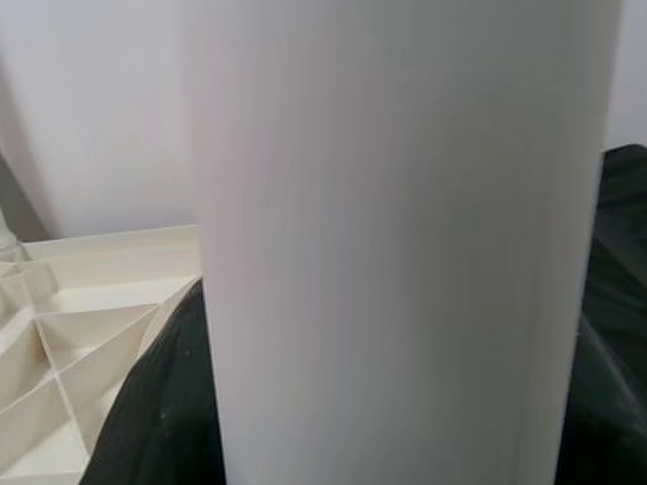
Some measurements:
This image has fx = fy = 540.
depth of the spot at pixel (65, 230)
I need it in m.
Roughly 0.531 m from the viewpoint.

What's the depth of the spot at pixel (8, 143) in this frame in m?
That's 0.510 m.

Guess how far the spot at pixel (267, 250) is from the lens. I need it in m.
Roughly 0.056 m from the viewpoint.

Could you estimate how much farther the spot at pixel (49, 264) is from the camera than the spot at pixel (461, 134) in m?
Roughly 0.458 m.

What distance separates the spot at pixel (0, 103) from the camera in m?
The depth is 0.496 m.

